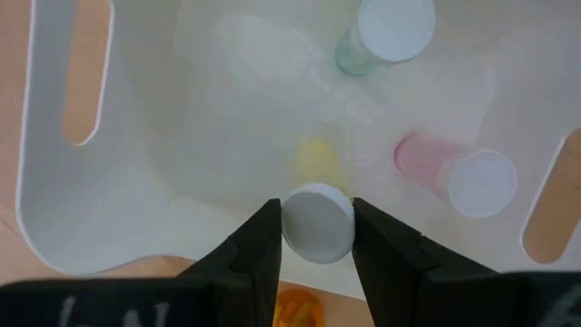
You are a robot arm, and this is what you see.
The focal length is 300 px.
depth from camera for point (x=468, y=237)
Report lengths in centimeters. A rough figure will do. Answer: 16 cm.
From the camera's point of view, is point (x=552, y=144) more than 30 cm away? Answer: Nope.
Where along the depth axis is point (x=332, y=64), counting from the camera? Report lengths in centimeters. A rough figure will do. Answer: 16 cm.
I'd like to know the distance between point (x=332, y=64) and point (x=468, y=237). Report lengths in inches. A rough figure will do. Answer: 5 in.
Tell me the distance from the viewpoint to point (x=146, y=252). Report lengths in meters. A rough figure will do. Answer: 0.12 m.
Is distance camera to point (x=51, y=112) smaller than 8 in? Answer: Yep.
